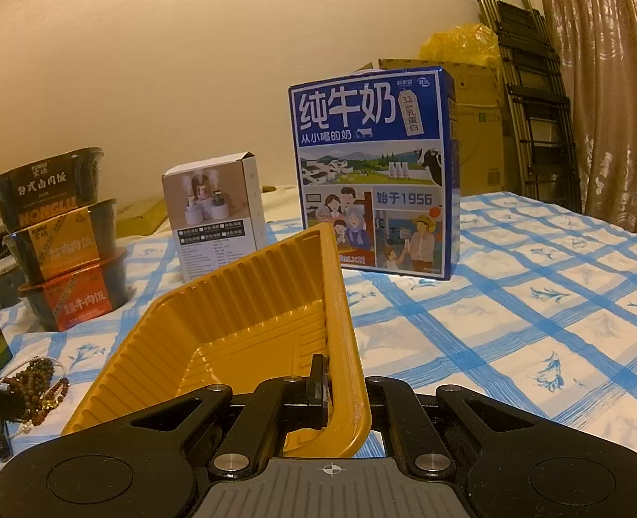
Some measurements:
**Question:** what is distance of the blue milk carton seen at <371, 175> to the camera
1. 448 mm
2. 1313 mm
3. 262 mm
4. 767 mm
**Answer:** 1.

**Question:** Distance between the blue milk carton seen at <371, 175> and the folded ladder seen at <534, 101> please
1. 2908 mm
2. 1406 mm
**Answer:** 2.

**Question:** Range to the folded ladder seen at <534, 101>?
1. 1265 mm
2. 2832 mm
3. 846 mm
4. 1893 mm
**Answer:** 1.

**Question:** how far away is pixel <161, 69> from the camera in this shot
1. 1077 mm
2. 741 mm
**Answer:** 1.

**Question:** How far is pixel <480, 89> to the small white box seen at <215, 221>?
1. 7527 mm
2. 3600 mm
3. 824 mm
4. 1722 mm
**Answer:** 3.

